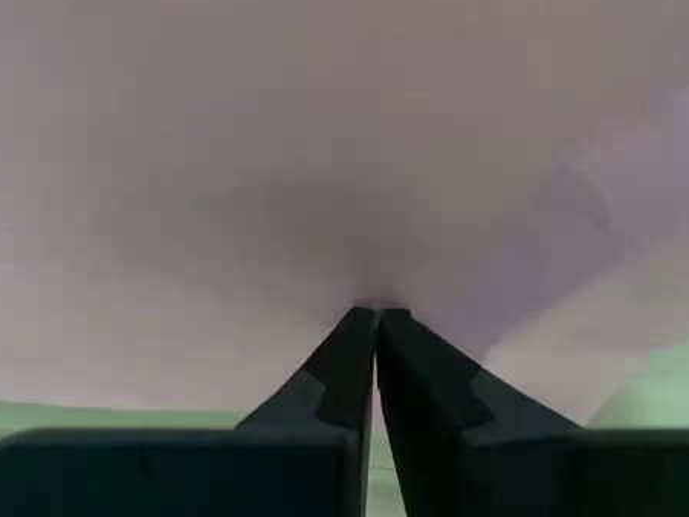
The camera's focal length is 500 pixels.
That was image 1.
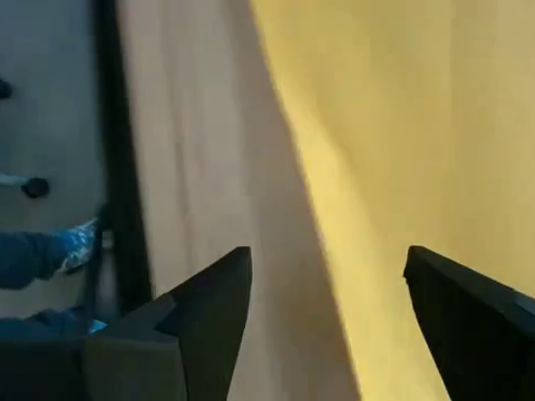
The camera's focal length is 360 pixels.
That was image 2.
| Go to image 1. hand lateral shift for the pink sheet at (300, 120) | 16 mm left |
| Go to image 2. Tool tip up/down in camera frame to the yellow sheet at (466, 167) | up |
